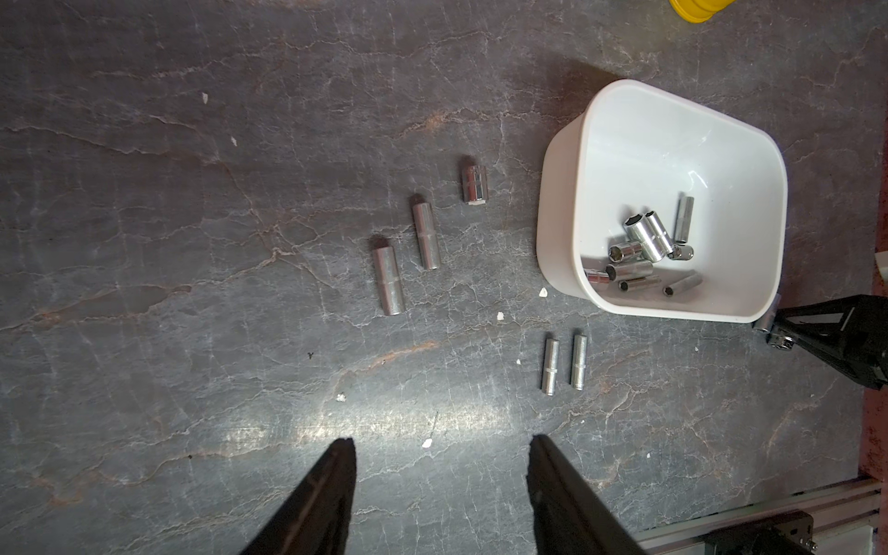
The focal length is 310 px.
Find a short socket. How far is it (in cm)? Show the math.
Pixel: (624, 251)
Endpoints: (609, 255), (642, 247)
Size in pixels = √((642 - 609)² + (255 - 247)²) = 34 px
True size ≈ 3.2 cm
Depth = focal length × true size / size in pixels = 310 × 3.2 / 34 = 29.2 cm
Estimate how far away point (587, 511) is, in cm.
6.6
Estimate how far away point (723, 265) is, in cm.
33.6
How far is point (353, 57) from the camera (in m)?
0.230
